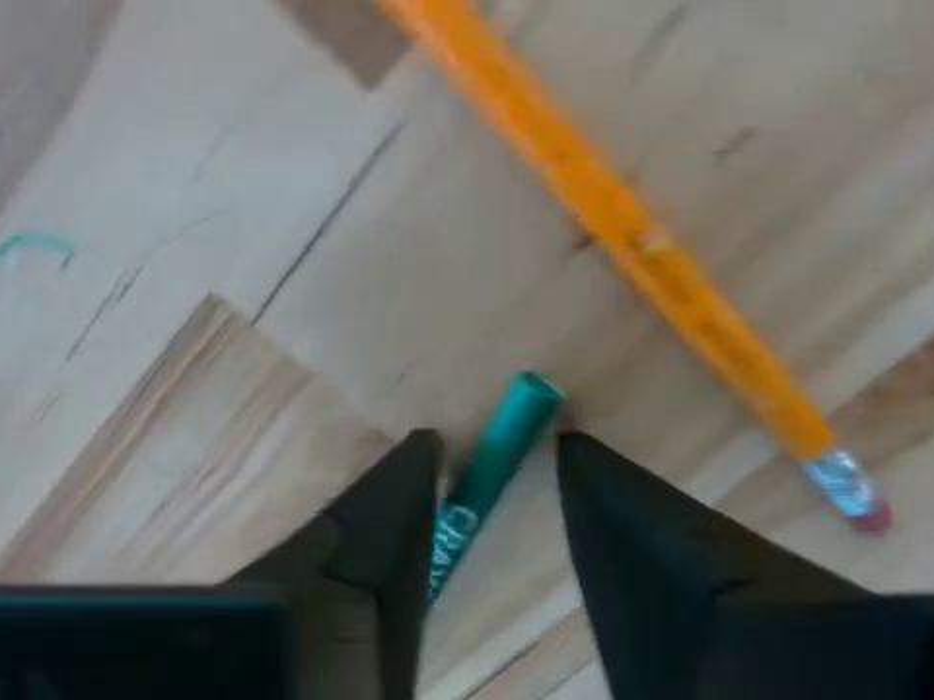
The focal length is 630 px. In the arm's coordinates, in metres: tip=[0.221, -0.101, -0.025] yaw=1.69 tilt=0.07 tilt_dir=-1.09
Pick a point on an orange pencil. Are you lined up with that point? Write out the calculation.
Orange pencil: at (454, 32)
Spot straight below the gripper: (510, 465)
Error right in the image ≈ -0.008 m
Error up in the image ≈ 0.066 m
Image right, in the arm's axes = (cos(yaw), sin(yaw)) = (cos(1.69), sin(1.69)) = (-0.119, 0.993)
Image up, in the arm's axes = (-sin(yaw), cos(yaw)) = (-0.993, -0.119)
Move = error right × image right + error up × image up = -0.008 × (-0.119, 0.993) + 0.066 × (-0.993, -0.119) = (-0.065, -0.016) m
Target = tip + move = (0.221, -0.101) + (-0.065, -0.016) = (0.156, -0.117) m
Length of the move = √((-0.065)² + (-0.016)²) = 0.067 m
Lined up (within 0.02 m)? 0.067 ≥ 0.02, so no
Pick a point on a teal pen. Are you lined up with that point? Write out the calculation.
Teal pen: at (522, 417)
Spot straight below the gripper: (510, 465)
Error right in the image ≈ 0.000 m
Error up in the image ≈ 0.020 m
Image right, in the arm's axes = (cos(yaw), sin(yaw)) = (cos(1.69), sin(1.69)) = (-0.119, 0.993)
Image up, in the arm's axes = (-sin(yaw), cos(yaw)) = (-0.993, -0.119)
Move = error right × image right + error up × image up = 0.000 × (-0.119, 0.993) + 0.020 × (-0.993, -0.119) = (-0.020, -0.002) m
Target = tip + move = (0.221, -0.101) + (-0.020, -0.002) = (0.201, -0.103) m
Length of the move = √((-0.020)² + (-0.002)²) = 0.02010 m
Lined up (within 0.02 m)? 0.02010 ≥ 0.02, so no
